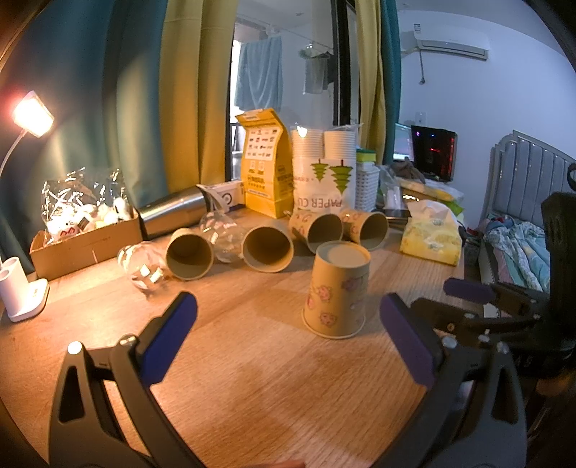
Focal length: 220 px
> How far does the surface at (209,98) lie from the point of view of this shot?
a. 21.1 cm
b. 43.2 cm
b
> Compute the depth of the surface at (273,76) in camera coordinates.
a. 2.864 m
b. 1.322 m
b
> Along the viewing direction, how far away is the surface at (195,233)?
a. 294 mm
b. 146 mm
a
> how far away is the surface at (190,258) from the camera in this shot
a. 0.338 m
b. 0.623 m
a
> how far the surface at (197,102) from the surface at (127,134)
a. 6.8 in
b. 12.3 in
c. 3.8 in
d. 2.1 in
a
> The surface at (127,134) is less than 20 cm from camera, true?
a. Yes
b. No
b
